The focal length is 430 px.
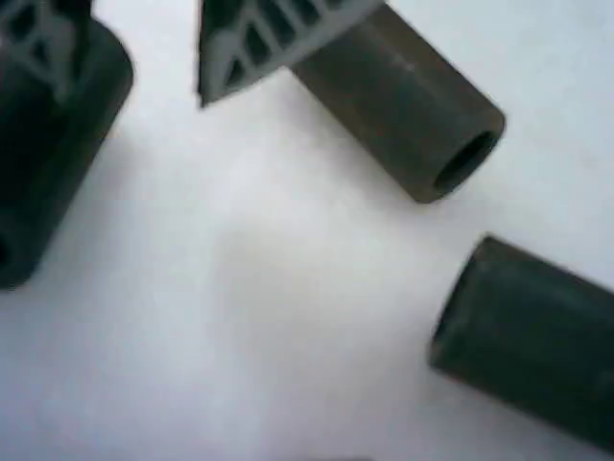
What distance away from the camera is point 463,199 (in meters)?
0.150

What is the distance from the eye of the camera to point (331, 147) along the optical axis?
0.464 feet

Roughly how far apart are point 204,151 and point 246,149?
1.4 centimetres

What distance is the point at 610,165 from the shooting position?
0.139m

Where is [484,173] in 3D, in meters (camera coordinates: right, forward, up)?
(0.060, 0.143, 0.016)

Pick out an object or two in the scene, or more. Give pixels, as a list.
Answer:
- sleeves (403, 106)

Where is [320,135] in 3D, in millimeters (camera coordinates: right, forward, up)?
(6, 139, 28)

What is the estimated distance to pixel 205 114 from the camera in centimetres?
13.8

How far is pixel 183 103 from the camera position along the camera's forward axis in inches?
5.35

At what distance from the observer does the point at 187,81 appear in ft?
0.433

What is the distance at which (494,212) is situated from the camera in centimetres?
15.2

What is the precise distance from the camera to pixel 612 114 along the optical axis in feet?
0.427

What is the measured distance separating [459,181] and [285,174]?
56 mm
